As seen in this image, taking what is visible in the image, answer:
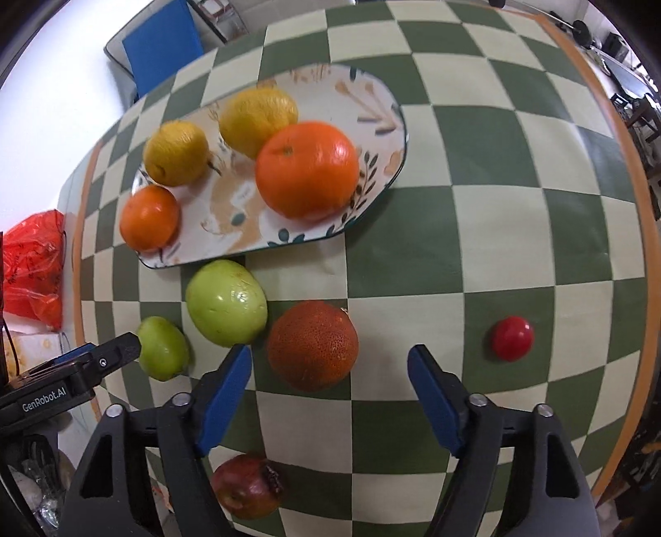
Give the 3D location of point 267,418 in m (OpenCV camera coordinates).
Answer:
(-0.050, 0.115, 0.186)

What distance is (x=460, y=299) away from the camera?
0.152m

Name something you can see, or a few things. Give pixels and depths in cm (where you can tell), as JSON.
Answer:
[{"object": "oval patterned plate", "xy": [231, 231], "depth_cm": 18.3}, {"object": "blue chair", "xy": [163, 41]}, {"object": "dark red apple", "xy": [250, 485], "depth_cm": 14.5}, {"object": "dark orange fruit", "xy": [312, 345], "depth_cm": 12.5}, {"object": "red plastic bag", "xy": [32, 269]}, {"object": "small red fruit", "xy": [512, 337], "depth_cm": 12.5}]

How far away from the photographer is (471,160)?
5.87 inches

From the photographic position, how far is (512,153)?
0.139 m

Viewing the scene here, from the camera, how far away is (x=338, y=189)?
130 mm

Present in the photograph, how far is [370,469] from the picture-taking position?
0.163 m

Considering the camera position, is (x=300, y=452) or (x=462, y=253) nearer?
(x=462, y=253)

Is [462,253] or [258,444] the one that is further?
[258,444]

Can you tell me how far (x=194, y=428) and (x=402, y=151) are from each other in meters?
0.168

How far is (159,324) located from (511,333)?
26.4cm

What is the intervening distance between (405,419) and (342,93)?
24.9 centimetres

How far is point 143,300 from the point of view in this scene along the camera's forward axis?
229mm

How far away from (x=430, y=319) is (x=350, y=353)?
0.061 meters

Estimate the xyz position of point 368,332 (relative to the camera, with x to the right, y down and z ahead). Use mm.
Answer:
(27, 35, 167)

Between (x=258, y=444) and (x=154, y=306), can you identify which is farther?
(x=154, y=306)

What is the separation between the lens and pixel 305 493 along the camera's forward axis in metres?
0.176

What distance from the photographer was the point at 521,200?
0.456 feet
